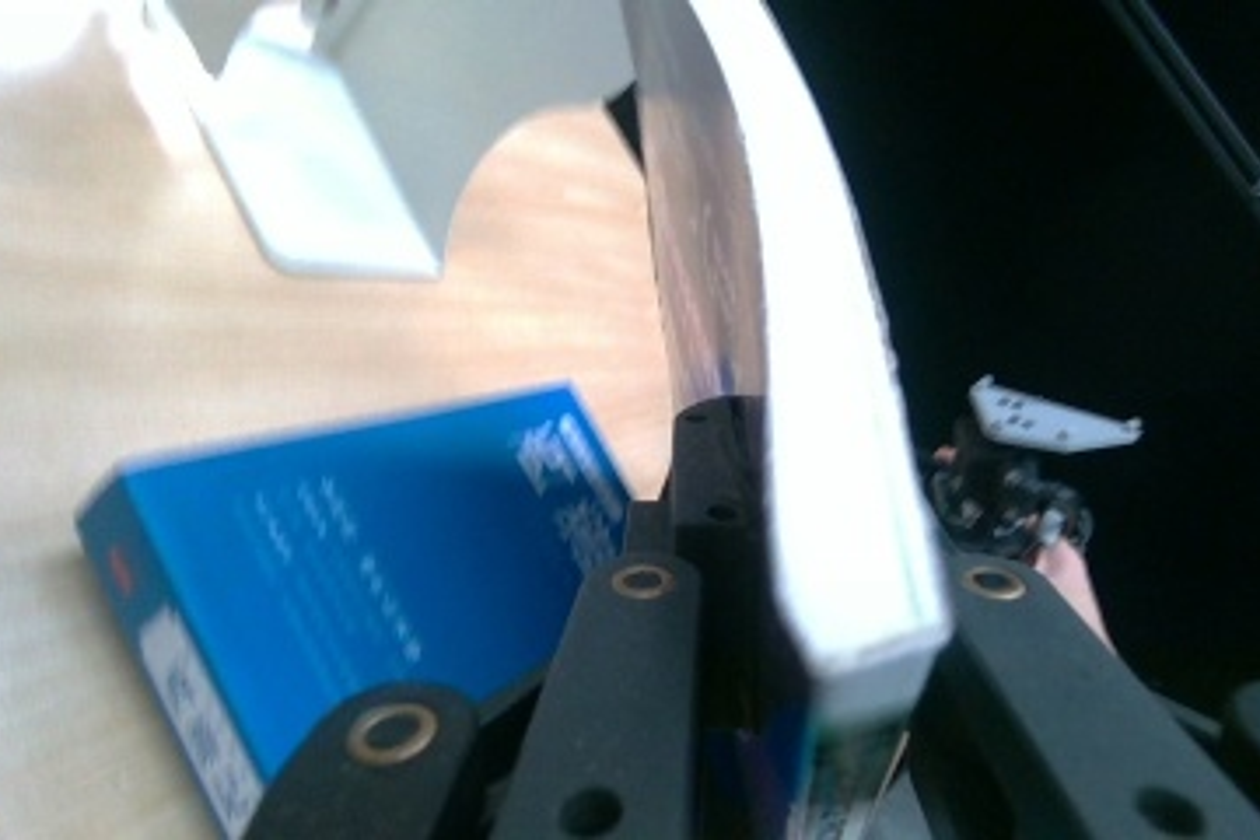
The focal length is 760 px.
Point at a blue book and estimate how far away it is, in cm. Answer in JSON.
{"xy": [337, 561], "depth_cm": 20.1}
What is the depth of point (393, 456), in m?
0.233
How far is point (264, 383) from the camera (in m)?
0.263
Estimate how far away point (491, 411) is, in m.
0.277
